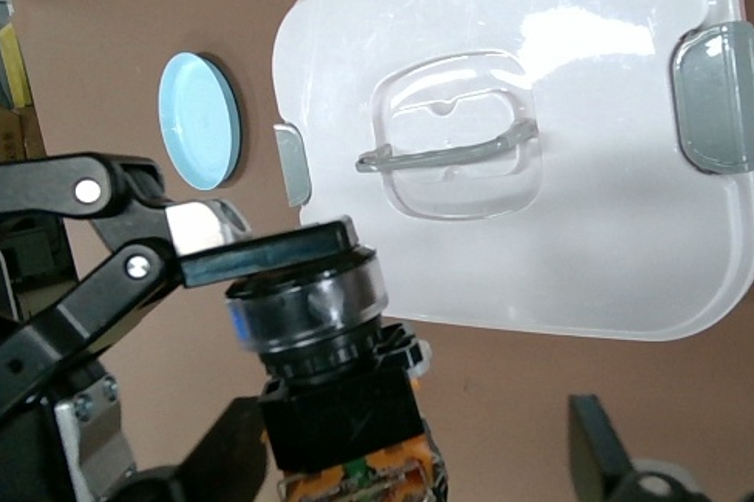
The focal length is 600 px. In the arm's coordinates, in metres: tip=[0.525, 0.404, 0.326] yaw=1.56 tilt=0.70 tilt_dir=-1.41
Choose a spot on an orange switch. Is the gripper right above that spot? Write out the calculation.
Orange switch: at (334, 403)
Spot straight below the gripper: (415, 413)
Gap right in the image ≈ 0.014 m (as if seen from straight overhead; perspective puts the point's pixel left of the landing spot)
Gap up in the image ≈ 0.027 m
Image right, in the arm's axes = (cos(yaw), sin(yaw)) = (cos(1.56), sin(1.56)) = (0.011, 1.000)
Image up, in the arm's axes = (-sin(yaw), cos(yaw)) = (-1.000, 0.011)
Move = gap right × image right + gap up × image up = 0.014 × (0.011, 1.000) + 0.027 × (-1.000, 0.011) = (-0.027, 0.014) m
Target = tip + move = (0.525, 0.404) + (-0.027, 0.014) = (0.498, 0.418) m
Length of the move = √((-0.027)² + 0.014²) = 0.030 m
Lined up (within 0.02 m)? 0.030 ≥ 0.02, so no
